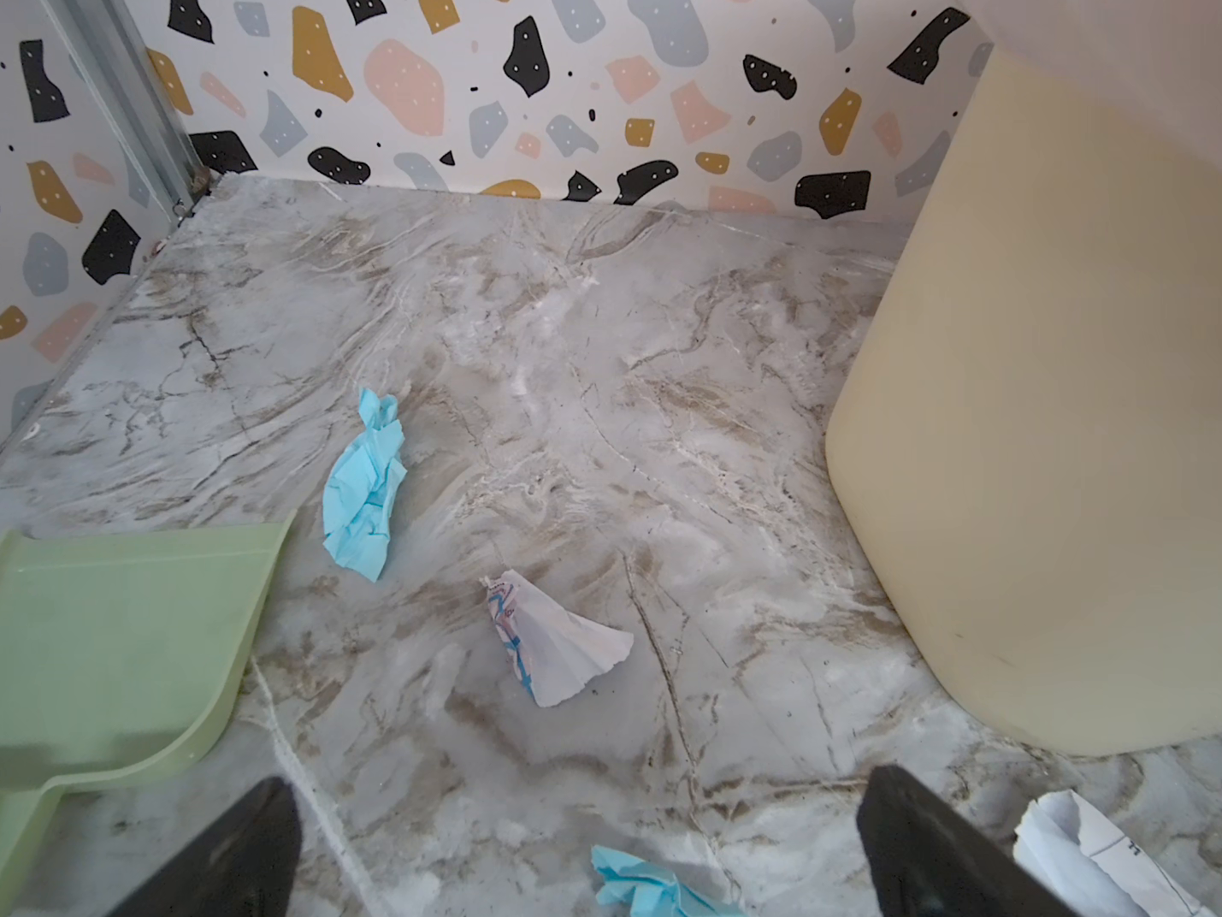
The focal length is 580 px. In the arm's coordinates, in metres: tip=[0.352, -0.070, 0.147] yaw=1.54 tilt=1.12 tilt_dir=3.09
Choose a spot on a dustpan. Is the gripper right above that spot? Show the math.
Dustpan: pixel (78, 653)
Going straight down, the gripper lands at: (560, 896)
Error right in the image ≈ -0.207 m
Error up in the image ≈ 0.083 m
Image right, in the arm's axes = (cos(yaw), sin(yaw)) = (cos(1.54), sin(1.54)) = (0.031, 1.000)
Image up, in the arm's axes = (-sin(yaw), cos(yaw)) = (-1.000, 0.031)
Move = error right × image right + error up × image up = -0.207 × (0.031, 1.000) + 0.083 × (-1.000, 0.031) = (-0.089, -0.204) m
New position = tip + move = (0.352, -0.070) + (-0.089, -0.204) = (0.263, -0.274) m
Distance to move = √((-0.089)² + (-0.204)²) = 0.223 m
Lined up (within 0.02 m)? 0.223 ≥ 0.02, so no
